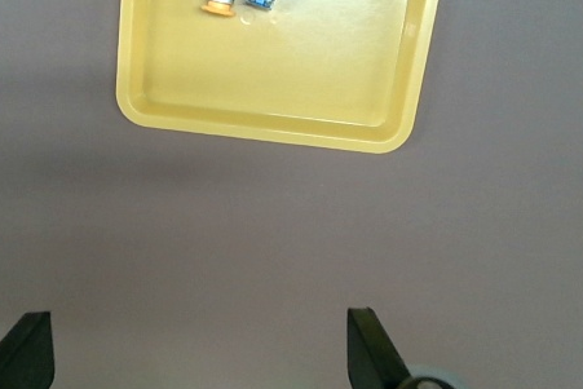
Q: The gripper should point straight at the yellow tray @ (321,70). How far must it move in each in-plane direction? Reply in plain English.
A: 11.5 cm to the right and 8.7 cm up in the end effector's frame.
